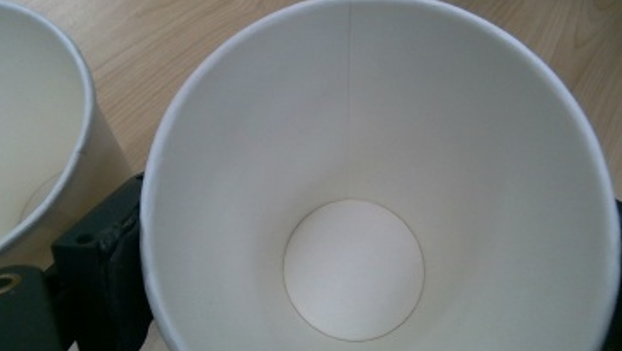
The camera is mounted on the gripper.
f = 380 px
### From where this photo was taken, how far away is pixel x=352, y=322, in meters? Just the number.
0.135

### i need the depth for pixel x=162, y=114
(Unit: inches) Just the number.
7.6

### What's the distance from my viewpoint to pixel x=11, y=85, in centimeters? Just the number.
12.1

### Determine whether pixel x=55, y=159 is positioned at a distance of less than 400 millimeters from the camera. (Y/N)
Y

